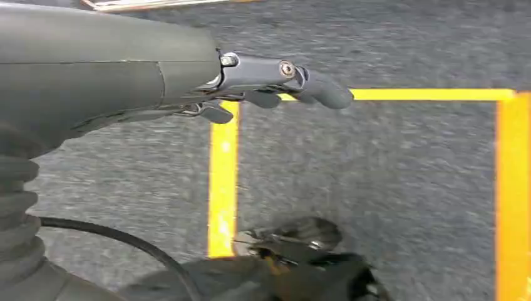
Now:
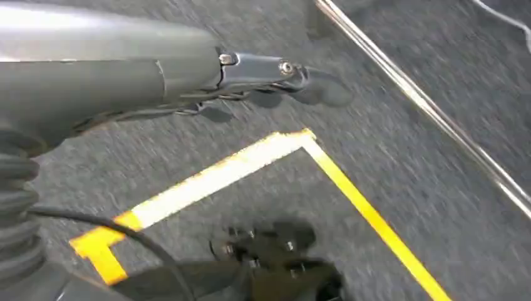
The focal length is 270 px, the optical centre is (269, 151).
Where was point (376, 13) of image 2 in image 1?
out of view
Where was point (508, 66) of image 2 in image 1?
out of view
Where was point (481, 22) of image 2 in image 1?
out of view
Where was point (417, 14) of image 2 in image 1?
out of view
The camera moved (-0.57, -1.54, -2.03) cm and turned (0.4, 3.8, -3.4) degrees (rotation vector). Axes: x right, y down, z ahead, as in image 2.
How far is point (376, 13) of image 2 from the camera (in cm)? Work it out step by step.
In image 1: out of view, so can't triangulate
Estimated depth: about 64.2 cm
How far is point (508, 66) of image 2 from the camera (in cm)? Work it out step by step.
In image 1: out of view, so can't triangulate
Estimated depth: about 61.8 cm
